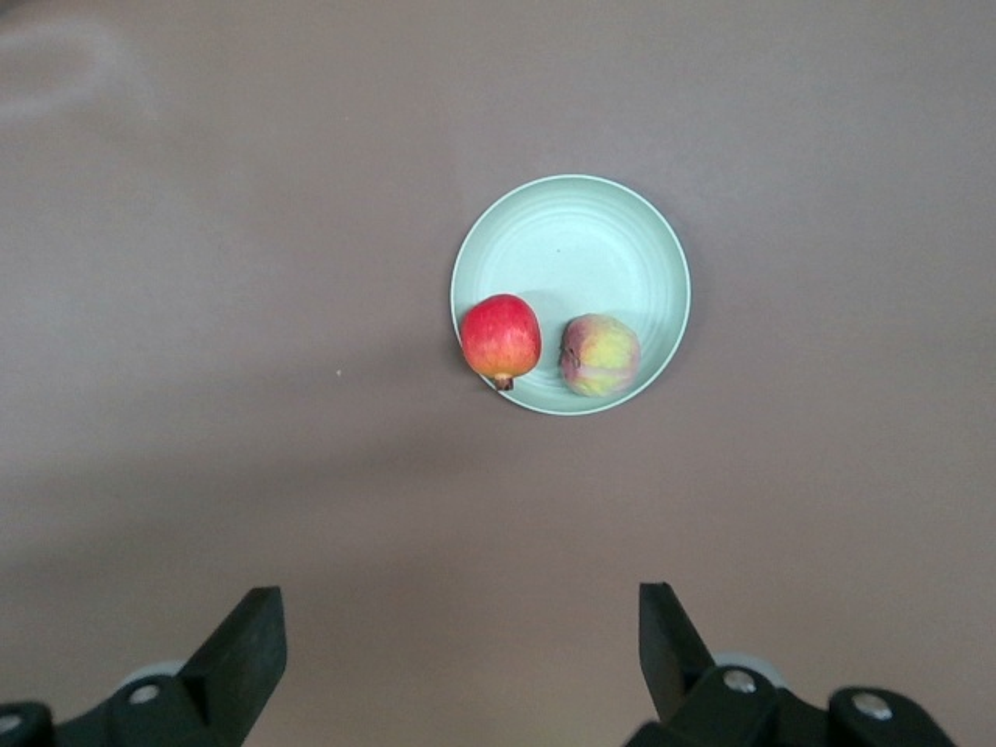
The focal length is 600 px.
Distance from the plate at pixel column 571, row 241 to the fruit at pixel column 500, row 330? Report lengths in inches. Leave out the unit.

4.9

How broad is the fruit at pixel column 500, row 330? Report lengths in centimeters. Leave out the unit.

7.6

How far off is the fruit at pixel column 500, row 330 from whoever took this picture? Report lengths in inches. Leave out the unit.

20.7

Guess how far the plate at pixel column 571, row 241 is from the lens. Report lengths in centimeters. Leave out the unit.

57.7

